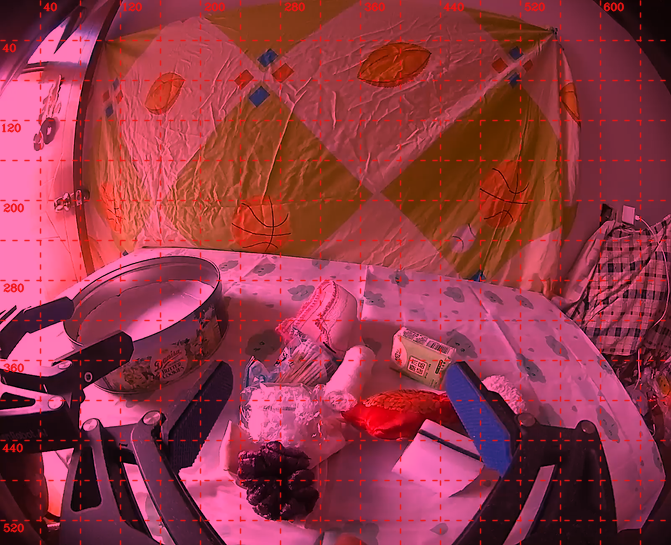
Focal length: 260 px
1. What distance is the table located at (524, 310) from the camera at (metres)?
0.439
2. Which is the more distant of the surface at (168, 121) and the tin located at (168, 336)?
surface at (168, 121)
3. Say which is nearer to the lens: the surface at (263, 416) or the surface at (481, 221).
surface at (263, 416)
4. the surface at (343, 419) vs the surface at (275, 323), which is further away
surface at (275, 323)
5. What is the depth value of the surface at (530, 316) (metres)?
0.418
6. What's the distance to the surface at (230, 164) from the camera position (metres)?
0.486
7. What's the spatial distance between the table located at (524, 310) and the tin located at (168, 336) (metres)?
0.607
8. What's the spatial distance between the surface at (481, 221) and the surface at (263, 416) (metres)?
0.554
